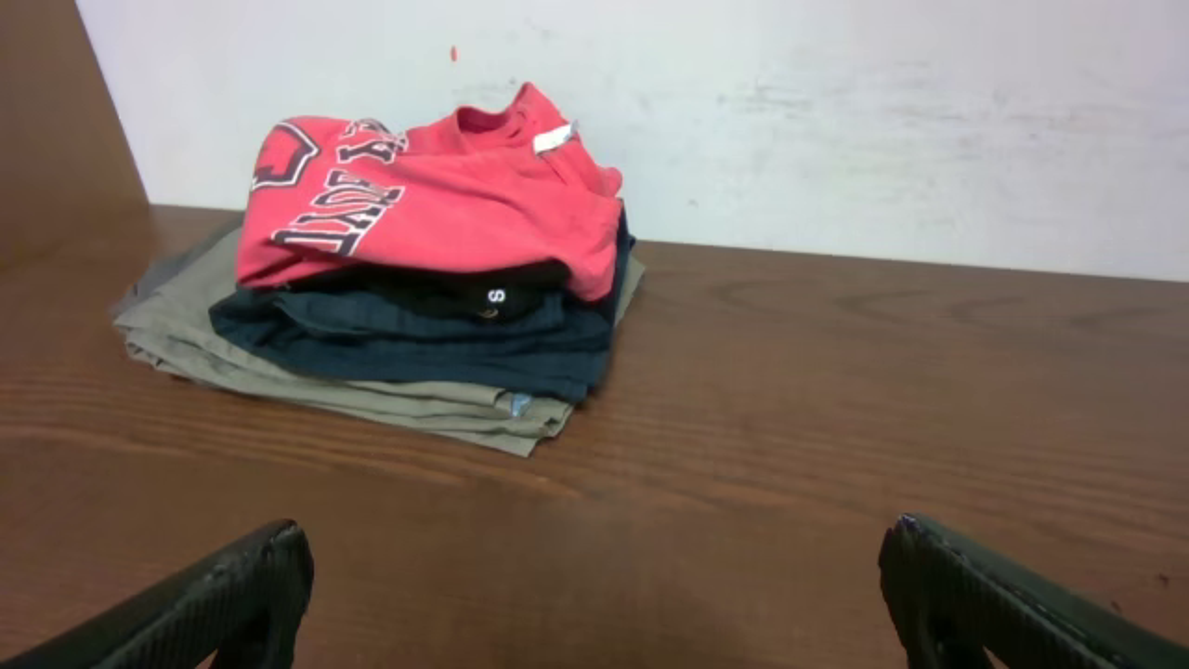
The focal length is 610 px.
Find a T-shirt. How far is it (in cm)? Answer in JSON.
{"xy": [443, 197], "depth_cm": 35.9}
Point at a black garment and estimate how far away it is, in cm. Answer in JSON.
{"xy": [337, 335], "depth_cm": 35.0}
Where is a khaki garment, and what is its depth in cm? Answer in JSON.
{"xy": [465, 411], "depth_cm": 34.8}
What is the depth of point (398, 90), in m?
0.567
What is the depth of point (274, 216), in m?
0.337
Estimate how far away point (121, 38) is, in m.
0.565
